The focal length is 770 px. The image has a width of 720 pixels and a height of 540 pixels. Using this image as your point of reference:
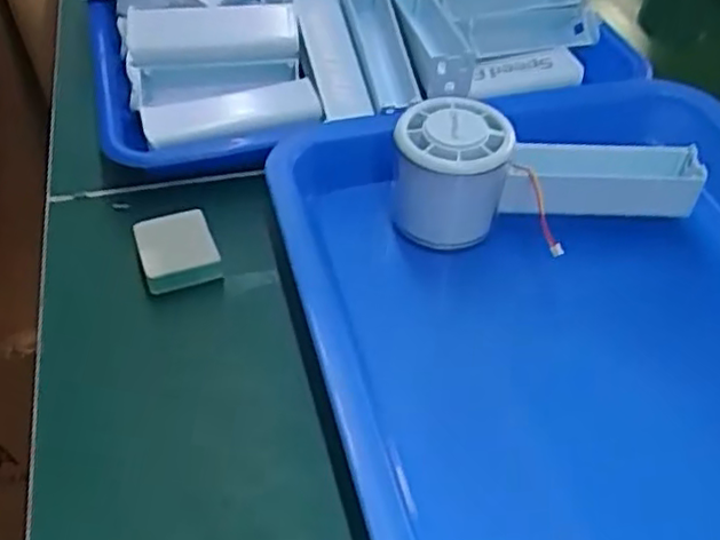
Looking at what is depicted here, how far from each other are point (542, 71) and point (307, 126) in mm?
158

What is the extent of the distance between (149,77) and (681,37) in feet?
1.56

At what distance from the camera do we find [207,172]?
0.43m

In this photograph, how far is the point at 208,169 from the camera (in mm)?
426

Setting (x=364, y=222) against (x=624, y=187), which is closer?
(x=624, y=187)

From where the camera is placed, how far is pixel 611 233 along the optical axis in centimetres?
40.4

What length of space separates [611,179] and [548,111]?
0.231ft

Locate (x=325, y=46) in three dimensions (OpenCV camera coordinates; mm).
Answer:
(-23, -147, 506)

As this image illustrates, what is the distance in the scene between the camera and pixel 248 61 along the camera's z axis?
1.471ft

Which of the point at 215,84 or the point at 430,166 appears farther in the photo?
the point at 215,84

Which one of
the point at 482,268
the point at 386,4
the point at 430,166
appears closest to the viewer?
the point at 430,166

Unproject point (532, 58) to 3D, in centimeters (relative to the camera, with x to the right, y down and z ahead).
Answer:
(10.8, -13.3, 48.7)

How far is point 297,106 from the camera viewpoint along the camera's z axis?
17.74 inches

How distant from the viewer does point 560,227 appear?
400 mm

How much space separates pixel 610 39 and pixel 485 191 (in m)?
0.21

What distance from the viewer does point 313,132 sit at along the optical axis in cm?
41.9

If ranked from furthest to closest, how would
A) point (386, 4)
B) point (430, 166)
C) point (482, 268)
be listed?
point (386, 4) > point (482, 268) > point (430, 166)

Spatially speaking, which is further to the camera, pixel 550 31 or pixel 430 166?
pixel 550 31

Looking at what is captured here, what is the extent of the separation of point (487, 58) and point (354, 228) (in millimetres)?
139

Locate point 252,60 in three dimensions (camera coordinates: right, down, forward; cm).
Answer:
(-6.3, -12.3, 44.8)

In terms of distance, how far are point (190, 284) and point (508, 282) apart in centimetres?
16.9

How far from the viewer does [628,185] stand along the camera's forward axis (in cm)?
39.1

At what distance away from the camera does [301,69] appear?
1.511 feet
